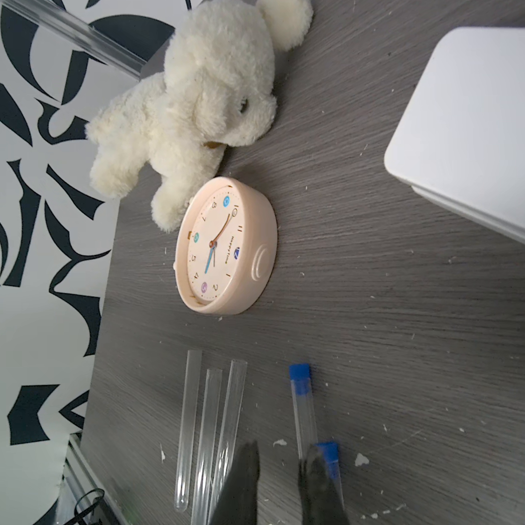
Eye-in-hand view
After a 4.2 inches push forward along its pointing axis, is the end effector still shy of the beige clock? True or false?
Answer:
True
What is the remaining forward travel for the fingers to reach the test tube seen at 300,380? (Unit: inches)
Answer:
4.8 inches
Ignoring left-right and up-down, how far ahead of the fingers along the approach axis is the cream plush dog? (Unit: inches)
Answer:
9.4 inches
